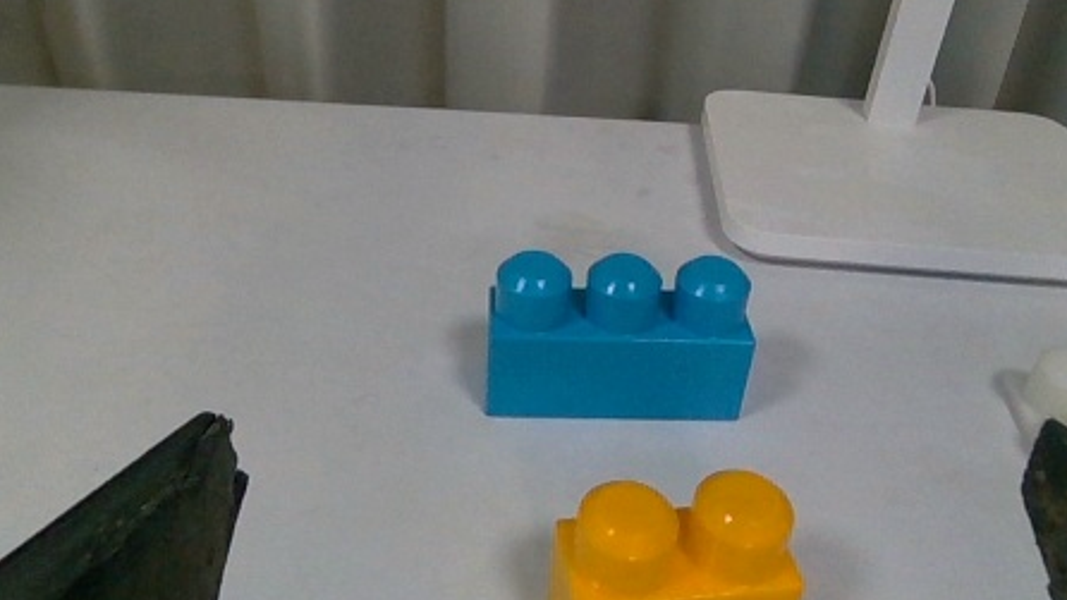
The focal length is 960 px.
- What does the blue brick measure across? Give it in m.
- It measures about 0.062 m.
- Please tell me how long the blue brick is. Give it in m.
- About 0.095 m.
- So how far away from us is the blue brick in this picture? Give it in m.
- About 0.338 m.
